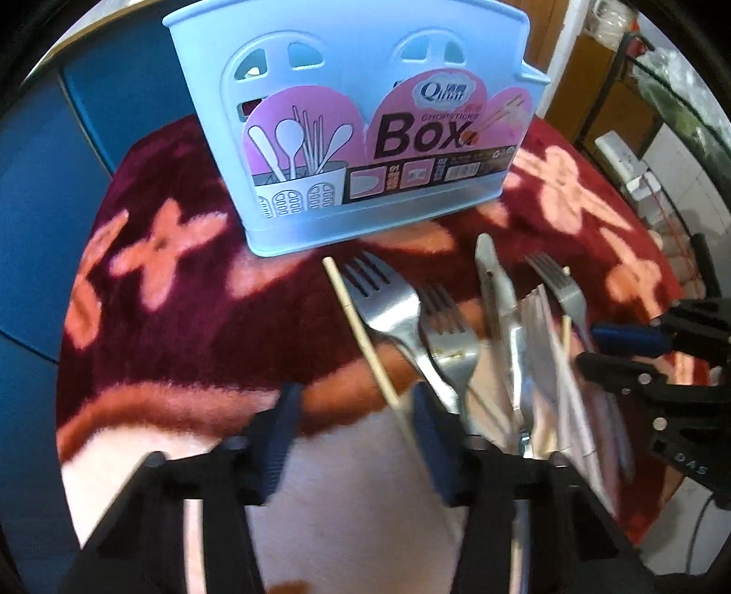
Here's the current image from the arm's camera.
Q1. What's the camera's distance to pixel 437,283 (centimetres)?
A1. That's 14.9 centimetres.

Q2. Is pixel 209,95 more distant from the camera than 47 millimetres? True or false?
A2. true

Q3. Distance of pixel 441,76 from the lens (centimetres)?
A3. 8.9 centimetres from the camera.

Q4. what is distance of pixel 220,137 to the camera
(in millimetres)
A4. That's 92 millimetres.

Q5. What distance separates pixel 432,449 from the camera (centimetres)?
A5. Maybe 8.1 centimetres.

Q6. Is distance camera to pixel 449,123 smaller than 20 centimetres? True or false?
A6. true

